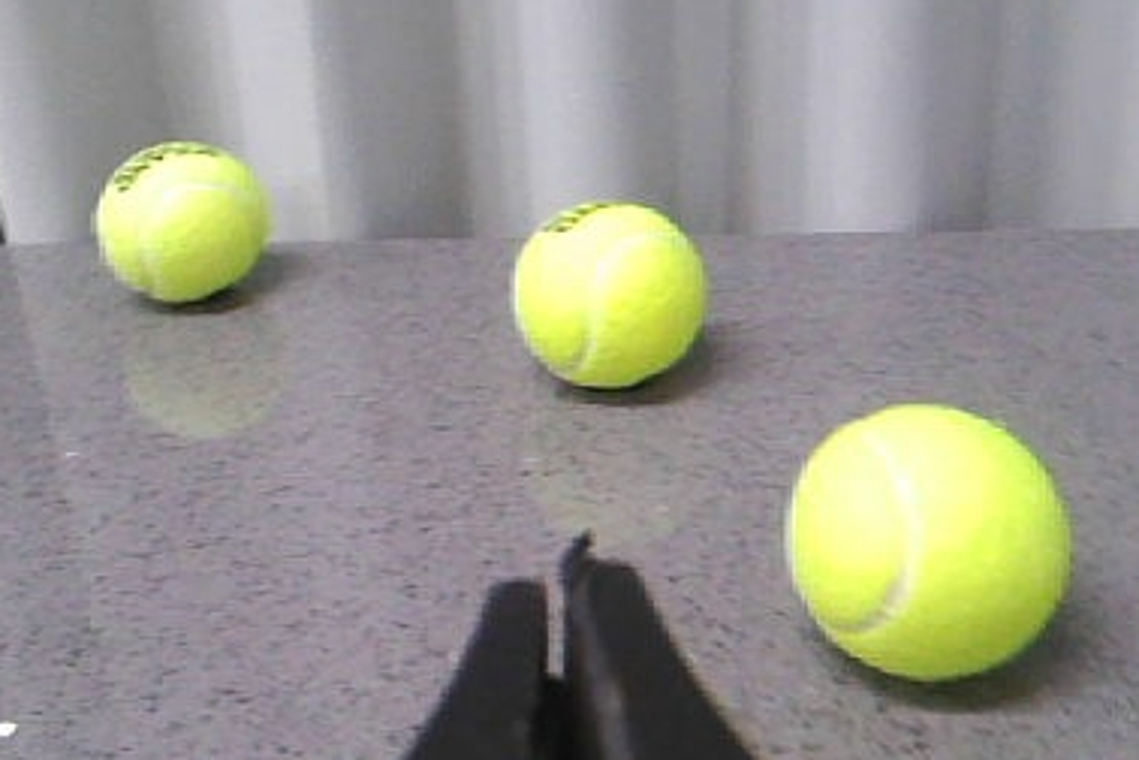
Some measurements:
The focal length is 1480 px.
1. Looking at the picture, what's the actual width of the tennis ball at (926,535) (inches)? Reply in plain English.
Measured across, the tennis ball at (926,535) comes to 2.6 in.
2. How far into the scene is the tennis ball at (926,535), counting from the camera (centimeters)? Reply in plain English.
The tennis ball at (926,535) has a depth from the camera of 34.4 cm.
